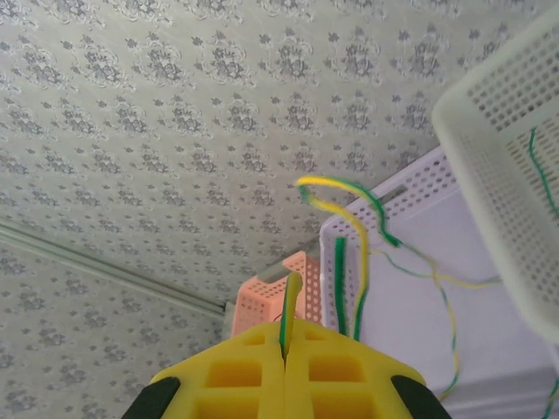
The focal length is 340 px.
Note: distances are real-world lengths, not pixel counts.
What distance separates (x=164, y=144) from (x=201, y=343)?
0.571 meters

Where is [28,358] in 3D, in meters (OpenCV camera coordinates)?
(-0.488, 0.287, 0.653)

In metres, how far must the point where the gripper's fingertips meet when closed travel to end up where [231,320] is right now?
0.829

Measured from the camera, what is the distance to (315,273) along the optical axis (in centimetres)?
59.3

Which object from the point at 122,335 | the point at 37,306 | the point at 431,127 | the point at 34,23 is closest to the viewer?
the point at 34,23

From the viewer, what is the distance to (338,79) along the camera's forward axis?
468 mm

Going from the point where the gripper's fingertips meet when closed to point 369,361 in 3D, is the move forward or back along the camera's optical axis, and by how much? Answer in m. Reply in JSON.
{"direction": "back", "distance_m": 0.025}

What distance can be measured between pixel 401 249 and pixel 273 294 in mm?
302

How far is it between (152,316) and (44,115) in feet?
1.728

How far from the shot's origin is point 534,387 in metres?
0.333

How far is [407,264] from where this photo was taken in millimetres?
516

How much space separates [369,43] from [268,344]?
1.454 feet

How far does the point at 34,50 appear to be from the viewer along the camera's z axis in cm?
45.2

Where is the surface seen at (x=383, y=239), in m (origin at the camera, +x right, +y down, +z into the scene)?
(0.173, 0.050, 0.576)

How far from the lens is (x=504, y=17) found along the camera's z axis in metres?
0.403

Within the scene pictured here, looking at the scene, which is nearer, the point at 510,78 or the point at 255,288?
the point at 510,78

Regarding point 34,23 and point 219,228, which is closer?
point 34,23

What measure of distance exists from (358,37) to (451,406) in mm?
451

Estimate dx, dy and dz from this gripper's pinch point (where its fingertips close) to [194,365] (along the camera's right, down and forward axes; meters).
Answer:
(-0.019, -0.004, -0.025)

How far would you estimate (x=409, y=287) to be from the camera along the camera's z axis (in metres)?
0.494

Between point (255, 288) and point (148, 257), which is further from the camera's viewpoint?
point (148, 257)

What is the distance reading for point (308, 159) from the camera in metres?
0.575

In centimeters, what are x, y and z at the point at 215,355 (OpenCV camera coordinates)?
(-1.4, 3.1, 7.2)

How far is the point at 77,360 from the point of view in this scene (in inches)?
27.57

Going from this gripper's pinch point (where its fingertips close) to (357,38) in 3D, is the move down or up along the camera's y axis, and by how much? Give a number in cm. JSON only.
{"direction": "up", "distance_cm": 25.1}

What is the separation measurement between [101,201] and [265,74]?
42.6 centimetres

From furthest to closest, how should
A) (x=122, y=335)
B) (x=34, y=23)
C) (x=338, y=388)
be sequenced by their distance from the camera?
1. (x=122, y=335)
2. (x=34, y=23)
3. (x=338, y=388)
